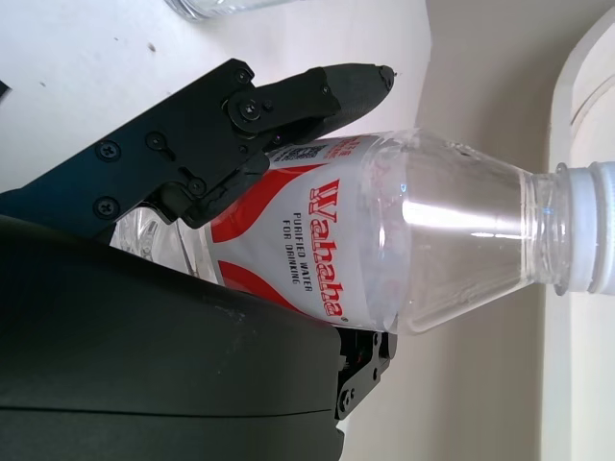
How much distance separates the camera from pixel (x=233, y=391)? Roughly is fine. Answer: 7 centimetres
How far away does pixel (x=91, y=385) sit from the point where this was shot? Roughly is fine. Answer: 5 centimetres
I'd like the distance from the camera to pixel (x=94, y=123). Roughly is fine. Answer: 20 centimetres
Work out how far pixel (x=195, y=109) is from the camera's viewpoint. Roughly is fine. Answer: 8 centimetres
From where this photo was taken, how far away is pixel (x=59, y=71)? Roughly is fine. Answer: 18 centimetres
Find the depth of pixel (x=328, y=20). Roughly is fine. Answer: 41 centimetres
